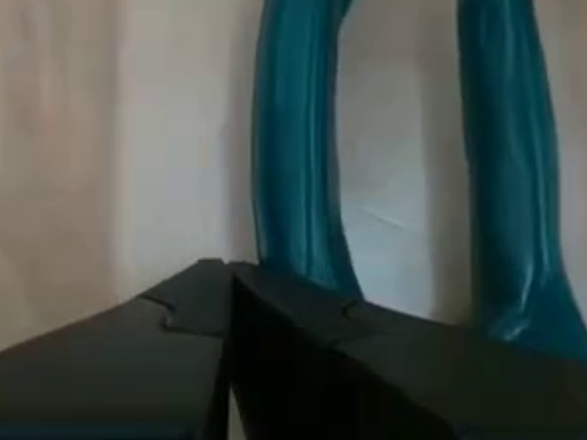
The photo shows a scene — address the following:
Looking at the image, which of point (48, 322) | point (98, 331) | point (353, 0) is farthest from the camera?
point (353, 0)

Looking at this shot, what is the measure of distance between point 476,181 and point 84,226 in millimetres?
64

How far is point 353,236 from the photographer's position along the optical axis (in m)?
0.111

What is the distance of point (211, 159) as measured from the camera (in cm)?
10.7

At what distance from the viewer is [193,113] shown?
0.354 feet

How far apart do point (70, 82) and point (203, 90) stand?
0.023 meters

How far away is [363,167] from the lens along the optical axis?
114mm

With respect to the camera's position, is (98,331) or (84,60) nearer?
(98,331)

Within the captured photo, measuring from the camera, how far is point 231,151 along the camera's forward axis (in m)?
0.108

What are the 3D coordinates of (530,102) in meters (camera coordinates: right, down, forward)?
(0.037, -0.019, 0.109)

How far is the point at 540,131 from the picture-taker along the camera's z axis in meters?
0.110

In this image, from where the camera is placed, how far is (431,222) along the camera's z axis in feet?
0.377

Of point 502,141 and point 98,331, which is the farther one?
point 502,141

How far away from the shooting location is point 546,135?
11.0 cm

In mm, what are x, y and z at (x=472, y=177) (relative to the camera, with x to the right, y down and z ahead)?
(28, -7, 111)

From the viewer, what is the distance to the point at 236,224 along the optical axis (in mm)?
106

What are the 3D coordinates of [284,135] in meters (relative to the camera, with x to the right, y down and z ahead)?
(-0.002, -0.013, 0.100)

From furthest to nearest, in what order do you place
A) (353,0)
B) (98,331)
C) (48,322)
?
(353,0) > (48,322) > (98,331)

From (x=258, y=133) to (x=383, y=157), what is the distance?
25 mm

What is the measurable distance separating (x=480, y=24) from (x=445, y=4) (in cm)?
1.4

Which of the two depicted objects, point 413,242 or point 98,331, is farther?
point 413,242

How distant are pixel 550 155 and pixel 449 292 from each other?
0.027 metres

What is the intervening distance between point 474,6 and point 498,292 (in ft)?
0.153
